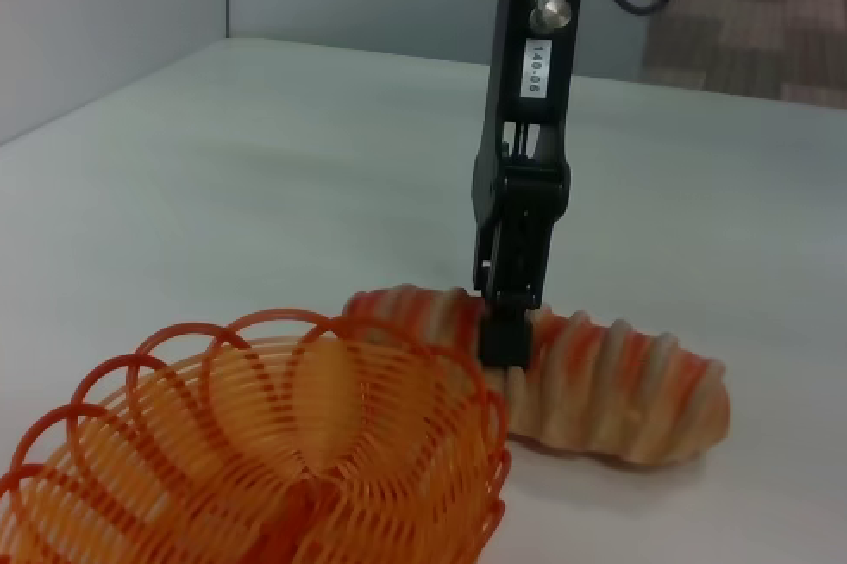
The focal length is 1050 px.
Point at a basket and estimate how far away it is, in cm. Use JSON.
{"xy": [252, 495], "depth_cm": 33.6}
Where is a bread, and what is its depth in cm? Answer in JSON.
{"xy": [613, 388], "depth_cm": 35.7}
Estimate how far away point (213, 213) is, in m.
0.564
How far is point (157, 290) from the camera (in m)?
0.483
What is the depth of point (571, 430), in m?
0.359
